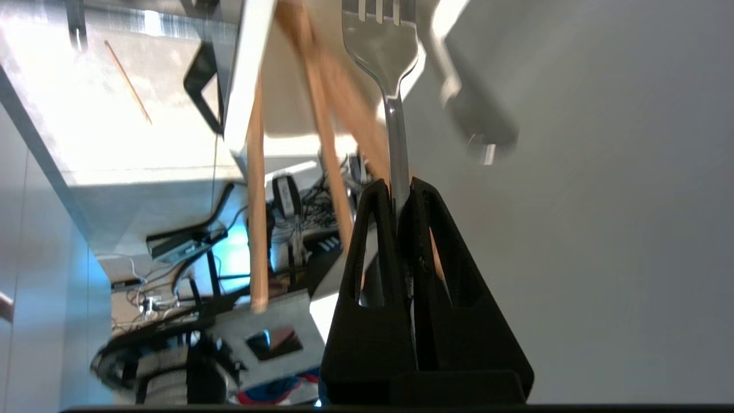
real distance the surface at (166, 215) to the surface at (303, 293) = 102.5 cm.
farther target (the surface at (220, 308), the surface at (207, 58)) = The surface at (207, 58).
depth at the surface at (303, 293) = 35.6 cm.
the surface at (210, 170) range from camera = 106.8 cm.
